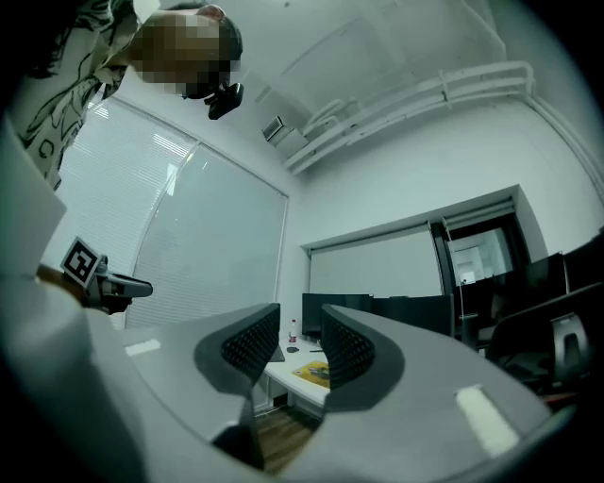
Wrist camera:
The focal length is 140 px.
Find the depth of pixel 357,200. [centimetres] A rough figure will do.
135 centimeters
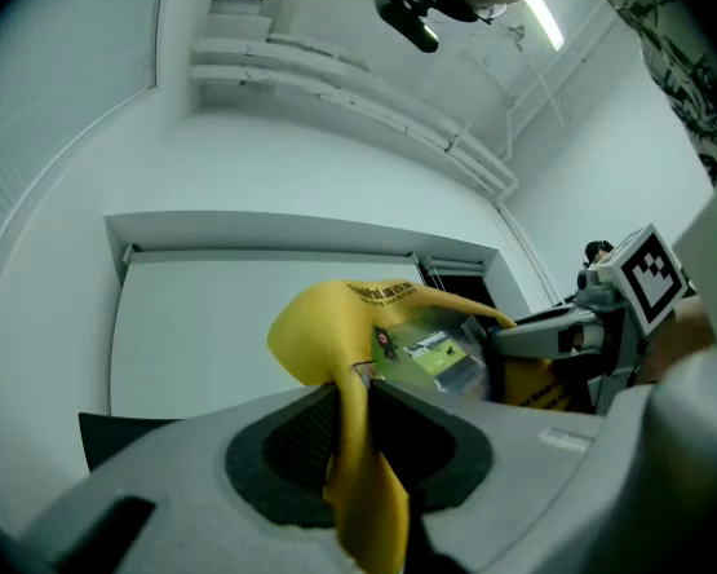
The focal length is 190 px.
Find the depth of pixel 308,180. [centimetres] A rough figure will do.
43 centimeters
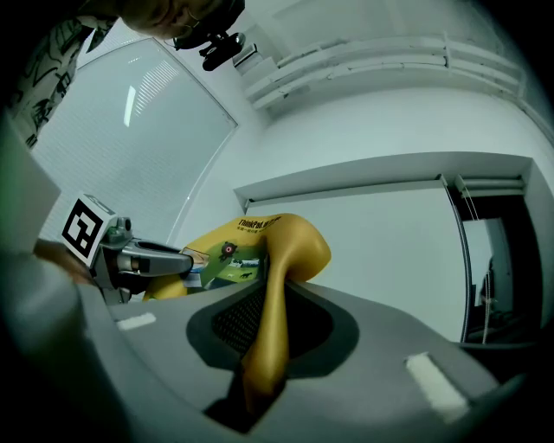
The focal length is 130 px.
Find the depth of pixel 183,133. [centimetres] A rough figure will do.
73 centimeters
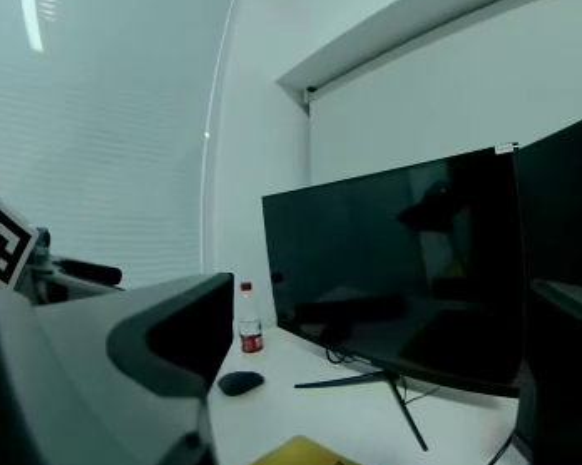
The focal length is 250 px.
Find the depth of pixel 291,296. [centimetres] A rough figure will do.
66 centimeters
